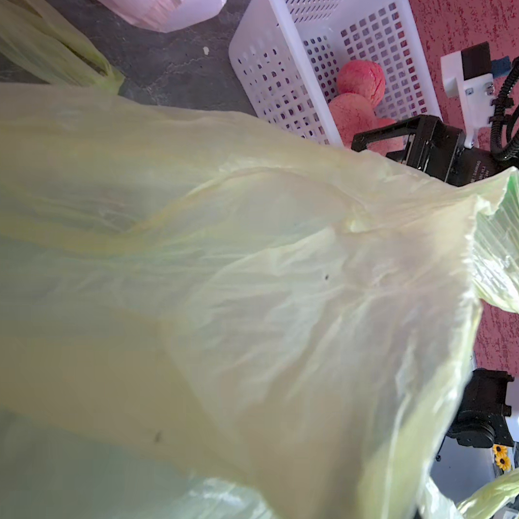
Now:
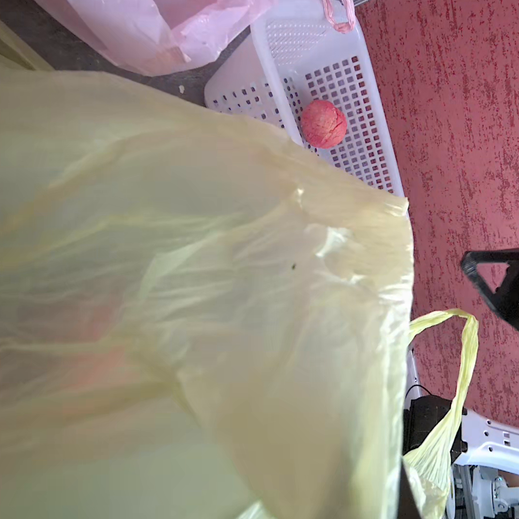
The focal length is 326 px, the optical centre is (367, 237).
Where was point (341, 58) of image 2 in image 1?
[378, 7]
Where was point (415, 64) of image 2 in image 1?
[468, 12]
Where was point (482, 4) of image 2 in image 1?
out of view
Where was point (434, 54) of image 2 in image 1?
out of view
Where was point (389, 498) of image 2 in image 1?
moved
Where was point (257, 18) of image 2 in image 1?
out of view
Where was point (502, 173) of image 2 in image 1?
out of view
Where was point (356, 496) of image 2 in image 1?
on the gripper
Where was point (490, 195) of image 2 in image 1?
out of view
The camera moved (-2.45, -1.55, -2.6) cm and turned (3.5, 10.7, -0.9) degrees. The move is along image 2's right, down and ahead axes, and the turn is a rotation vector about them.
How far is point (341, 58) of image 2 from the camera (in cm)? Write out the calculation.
Same point in image 1: (378, 7)
Lens distortion: small, but non-square pixels can throw off triangulation
Estimated depth ~ 45.1 cm
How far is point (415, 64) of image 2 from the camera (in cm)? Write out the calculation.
Same point in image 1: (468, 12)
Lens distortion: small, but non-square pixels can throw off triangulation
Estimated depth ~ 72.0 cm
